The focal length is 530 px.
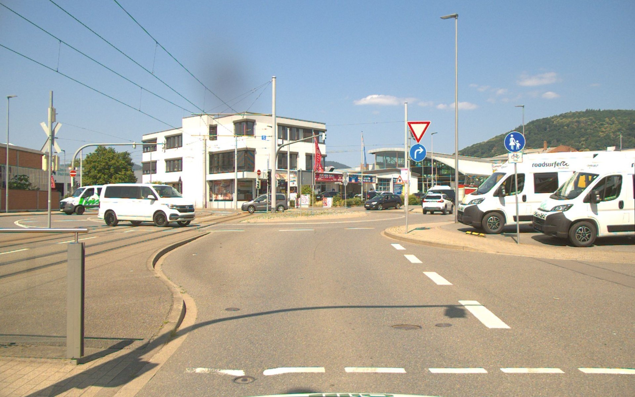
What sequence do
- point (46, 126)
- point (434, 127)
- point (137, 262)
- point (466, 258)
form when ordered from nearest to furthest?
point (137, 262)
point (466, 258)
point (434, 127)
point (46, 126)

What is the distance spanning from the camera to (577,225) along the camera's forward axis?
15404 millimetres

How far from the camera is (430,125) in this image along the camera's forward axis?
61.5ft

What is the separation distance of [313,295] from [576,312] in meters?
3.66

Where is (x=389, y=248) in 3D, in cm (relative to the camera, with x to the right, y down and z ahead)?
(190, 145, 1531)

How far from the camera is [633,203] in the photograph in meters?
15.2

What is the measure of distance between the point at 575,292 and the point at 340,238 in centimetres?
1049

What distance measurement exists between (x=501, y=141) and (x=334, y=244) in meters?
5.87

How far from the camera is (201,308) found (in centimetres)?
713

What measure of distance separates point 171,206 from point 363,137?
39006 mm

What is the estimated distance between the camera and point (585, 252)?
14.0 meters

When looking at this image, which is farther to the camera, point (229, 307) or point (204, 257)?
point (204, 257)

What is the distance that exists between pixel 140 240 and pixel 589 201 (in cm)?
1375

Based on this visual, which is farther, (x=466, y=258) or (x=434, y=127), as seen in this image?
(x=434, y=127)

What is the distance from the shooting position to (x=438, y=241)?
1602 centimetres

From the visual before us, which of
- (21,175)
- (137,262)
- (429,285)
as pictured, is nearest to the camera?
(429,285)

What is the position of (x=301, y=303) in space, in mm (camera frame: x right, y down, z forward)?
(-306, 1464, 7593)

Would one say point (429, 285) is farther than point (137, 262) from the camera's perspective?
No

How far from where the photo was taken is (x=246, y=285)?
9077 mm

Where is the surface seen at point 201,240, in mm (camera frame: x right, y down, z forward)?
(-4091, 1443, 18003)

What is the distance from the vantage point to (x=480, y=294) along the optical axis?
27.0 ft

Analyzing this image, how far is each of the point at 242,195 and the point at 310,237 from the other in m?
53.3

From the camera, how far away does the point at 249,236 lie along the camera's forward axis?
19.4 m
